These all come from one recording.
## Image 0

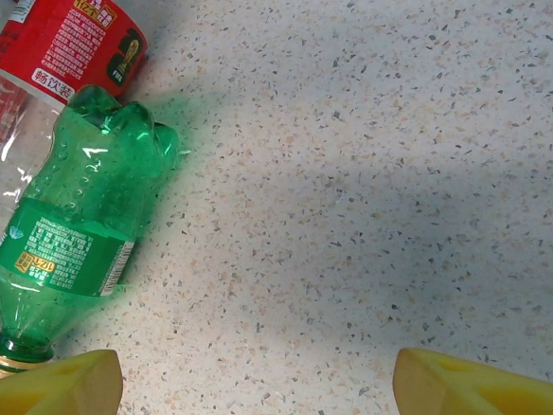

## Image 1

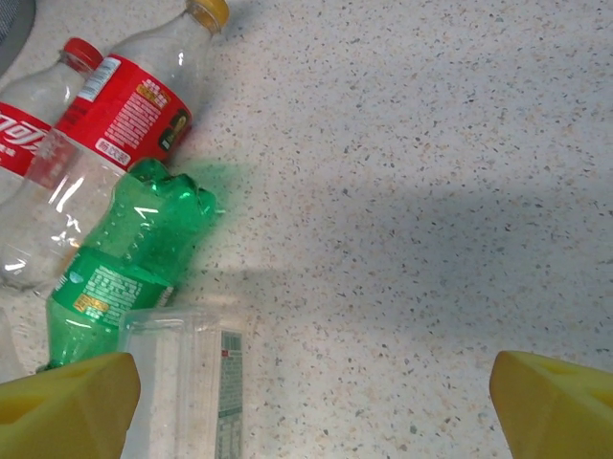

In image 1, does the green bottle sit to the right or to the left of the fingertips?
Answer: Left
